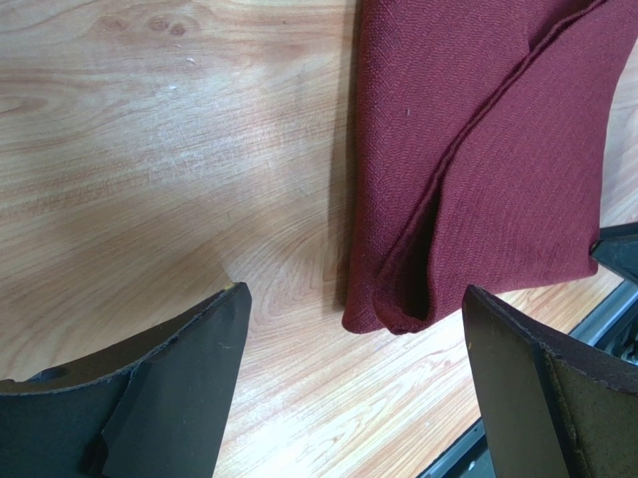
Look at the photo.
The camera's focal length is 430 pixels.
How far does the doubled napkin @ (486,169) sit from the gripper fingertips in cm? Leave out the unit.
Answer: 11.4
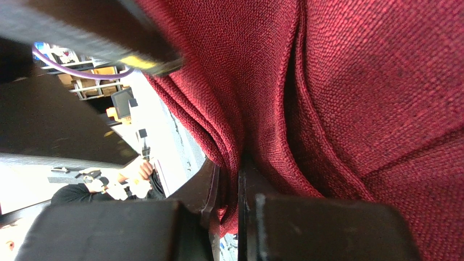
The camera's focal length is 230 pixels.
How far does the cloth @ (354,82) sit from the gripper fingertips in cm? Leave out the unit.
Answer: 9.2
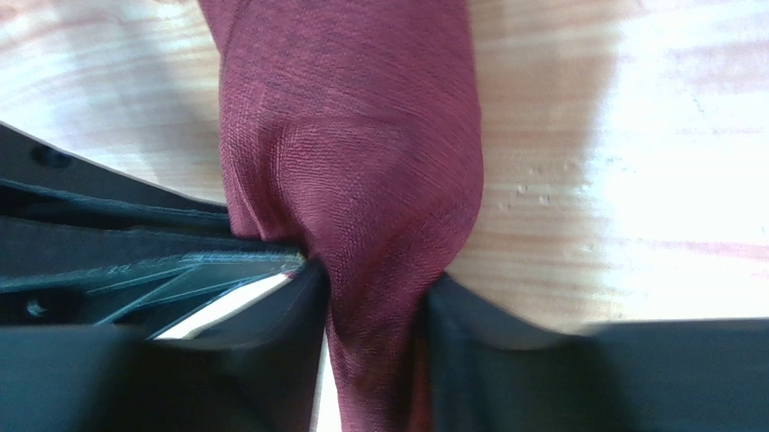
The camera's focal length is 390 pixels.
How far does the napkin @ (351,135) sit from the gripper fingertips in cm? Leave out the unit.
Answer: 5.6
